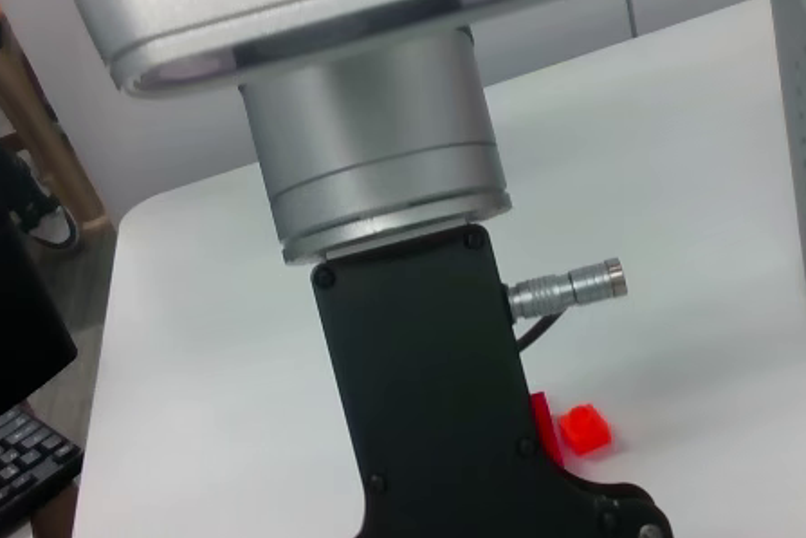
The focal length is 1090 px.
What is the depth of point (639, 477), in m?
0.41
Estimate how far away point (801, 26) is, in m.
0.35
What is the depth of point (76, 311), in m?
2.28
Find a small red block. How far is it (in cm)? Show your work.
Pixel: (586, 430)
Opposite edges: (563, 440), (605, 419)
Span in the image = sqrt((605 - 563)**2 + (440 - 419)**2) = 47 px
Actual span ~ 1.8 cm
Distance from the camera = focal length * actual span / span in the image = 1090 * 1.8 / 47 = 41.7 cm
